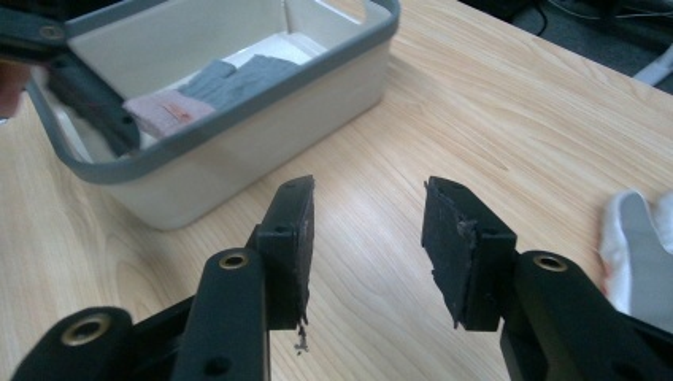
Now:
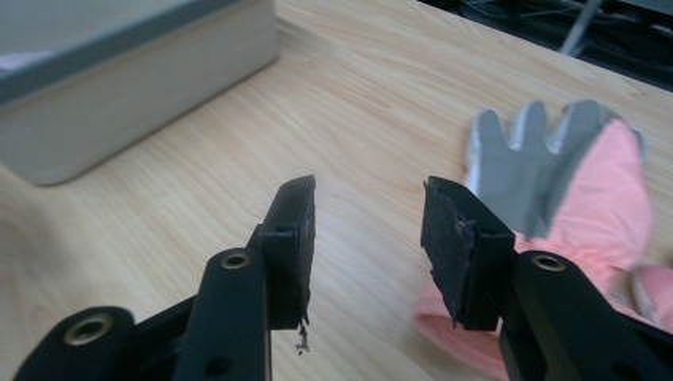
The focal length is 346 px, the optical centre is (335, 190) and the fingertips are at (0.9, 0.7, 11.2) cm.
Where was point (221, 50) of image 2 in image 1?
[335, 98]
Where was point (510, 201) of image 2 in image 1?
out of view
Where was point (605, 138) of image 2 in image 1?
out of view
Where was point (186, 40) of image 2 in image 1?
[307, 94]
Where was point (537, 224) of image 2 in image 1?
out of view
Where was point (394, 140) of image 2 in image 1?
[514, 212]
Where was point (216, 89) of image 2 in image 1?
[323, 134]
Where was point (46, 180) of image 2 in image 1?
[169, 225]
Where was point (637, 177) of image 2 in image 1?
out of view
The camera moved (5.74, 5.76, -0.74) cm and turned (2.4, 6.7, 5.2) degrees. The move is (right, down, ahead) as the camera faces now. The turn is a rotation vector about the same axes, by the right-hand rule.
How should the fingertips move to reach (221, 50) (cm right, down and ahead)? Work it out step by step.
Match in image 1: (335, 98)
Lens distortion: small
Corrected for the turn = (335, 98) rotated by (-2.4, -6.7, -5.2) degrees = (287, 115)
Disparity in x = 287 - 221 = 66 px
Pixels from centre = 287 - 335 = -48 px
Depth = (focal length · move right - pixels from centre · move ahead) / disparity = (346 · 5.74 - (-48) · (-0.74)) / 66 = (1986.04 - 35.52) / 66 = 1950.52 / 66 = 29.6 cm
Right of the camera = (x - centre x) · depth / focal length = (221 - 335) · 29.6 / 346 = -9.8 cm
Down from the camera = (y - centre y) · depth / focal length = (50 - 190) · 29.6 / 346 = -12.0 cm
From the fingertips = (right, down, depth) - fingertips = (-9.8, -12.0, 29.6) - (0.9, 0.7, 11.2) = (-10.7, -12.7, 18.4) cm
Between the fingers? no
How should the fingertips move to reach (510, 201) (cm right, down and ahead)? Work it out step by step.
Match in image 1: out of view, so can't triangulate
Estimated depth ≈ 20.0 cm
Right of the camera = (x - centre x) · depth / focal length = (510 - 335) · 20.0 / 346 = 10.1 cm
Down from the camera = (y - centre y) · depth / focal length = (201 - 190) · 20.0 / 346 = 0.6 cm
From the fingertips = (right, down, depth) - fingertips = (10.1, 0.6, 20.0) - (0.9, 0.7, 11.2) = (9.2, -0.1, 8.8) cm
Between the fingers? no
